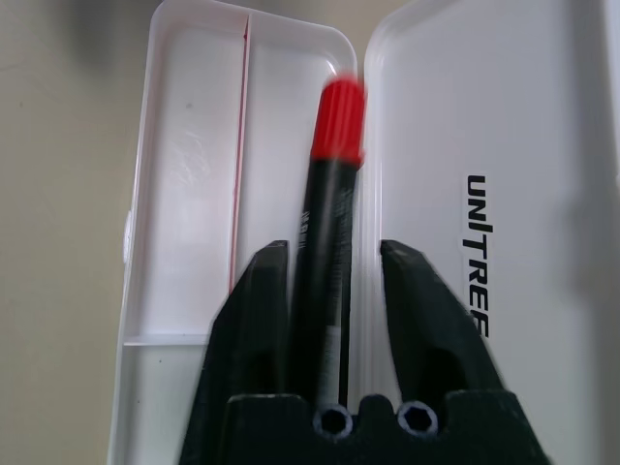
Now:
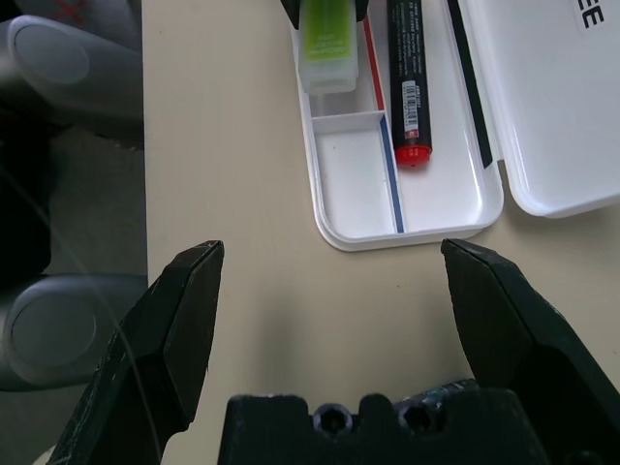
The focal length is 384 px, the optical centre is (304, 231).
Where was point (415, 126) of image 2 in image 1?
hidden
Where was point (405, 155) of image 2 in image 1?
hidden
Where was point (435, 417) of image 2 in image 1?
on the gripper
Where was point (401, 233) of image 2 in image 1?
out of view
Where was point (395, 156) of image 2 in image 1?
hidden
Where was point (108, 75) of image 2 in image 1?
out of view
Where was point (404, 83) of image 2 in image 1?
hidden
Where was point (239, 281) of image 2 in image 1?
out of view
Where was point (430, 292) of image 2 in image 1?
out of view
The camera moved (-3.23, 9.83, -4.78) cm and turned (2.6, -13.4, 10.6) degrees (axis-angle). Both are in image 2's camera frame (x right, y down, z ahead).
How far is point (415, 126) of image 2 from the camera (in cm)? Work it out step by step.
Same point in image 1: hidden, so can't triangulate
Estimated depth ≈ 18.0 cm
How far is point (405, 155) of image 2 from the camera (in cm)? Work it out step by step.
Same point in image 1: hidden, so can't triangulate
Estimated depth ≈ 18.3 cm
